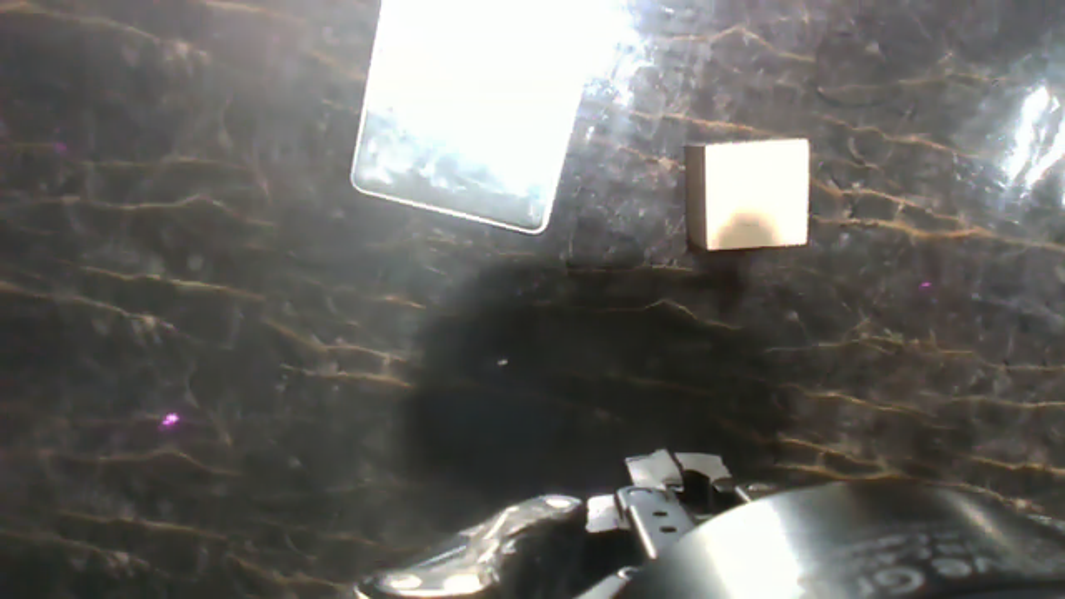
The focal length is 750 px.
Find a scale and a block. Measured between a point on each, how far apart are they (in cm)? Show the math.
Scale: at (475, 108), depth ≈ 39.3 cm
Block: at (746, 195), depth ≈ 36.2 cm
Gap across the image ≈ 14.2 cm
Depth gap = 39.3 - 36.2 = 3.1 cm
Distance = √(gap across the image² + depth gap²) = √(14.2² + 3.1²) = 14.5 cm
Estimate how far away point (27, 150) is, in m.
0.406
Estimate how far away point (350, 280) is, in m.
0.417
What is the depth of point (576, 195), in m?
0.409
